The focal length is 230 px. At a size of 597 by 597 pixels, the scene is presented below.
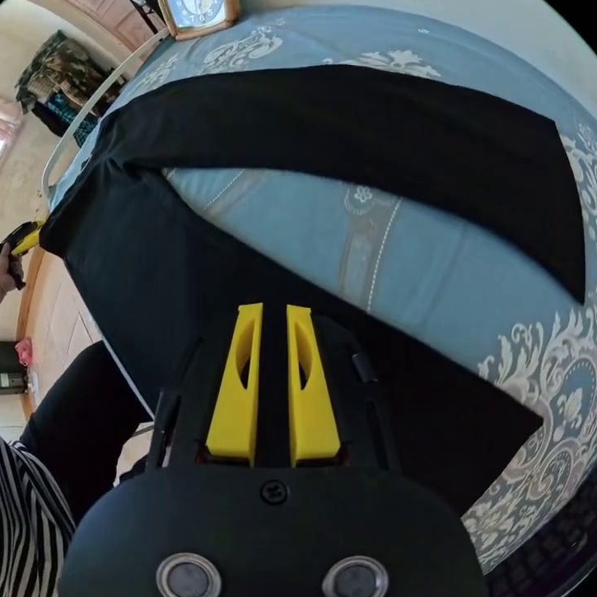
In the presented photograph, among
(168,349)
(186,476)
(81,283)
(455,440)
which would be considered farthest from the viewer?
(81,283)

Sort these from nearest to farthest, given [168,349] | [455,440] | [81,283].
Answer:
[455,440], [168,349], [81,283]

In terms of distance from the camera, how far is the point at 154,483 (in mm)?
37

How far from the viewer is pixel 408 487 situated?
0.04 m

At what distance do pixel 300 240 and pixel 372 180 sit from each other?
9.2 cm

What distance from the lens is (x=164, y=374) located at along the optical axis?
21.8 cm

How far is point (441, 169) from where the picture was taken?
7.39 inches

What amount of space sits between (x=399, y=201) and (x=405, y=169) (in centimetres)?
3.9

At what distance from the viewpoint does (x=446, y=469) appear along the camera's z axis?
0.461 feet

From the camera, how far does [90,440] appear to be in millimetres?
221

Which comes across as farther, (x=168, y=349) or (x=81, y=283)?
(x=81, y=283)

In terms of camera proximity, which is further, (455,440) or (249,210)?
(249,210)

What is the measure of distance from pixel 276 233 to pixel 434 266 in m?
0.15

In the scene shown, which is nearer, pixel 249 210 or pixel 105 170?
pixel 249 210

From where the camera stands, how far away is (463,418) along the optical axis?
0.483 ft

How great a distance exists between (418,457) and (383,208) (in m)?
0.21

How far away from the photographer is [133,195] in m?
0.29

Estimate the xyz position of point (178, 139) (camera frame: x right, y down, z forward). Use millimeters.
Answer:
(-181, -257, 287)

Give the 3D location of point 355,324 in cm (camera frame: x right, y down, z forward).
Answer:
(4.6, 2.0, 18.5)

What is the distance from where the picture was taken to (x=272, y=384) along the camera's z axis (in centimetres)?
18.8

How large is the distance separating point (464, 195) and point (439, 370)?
0.16m

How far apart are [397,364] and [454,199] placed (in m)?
0.16

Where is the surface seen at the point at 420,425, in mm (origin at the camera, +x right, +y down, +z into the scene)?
(101, 98, 156)
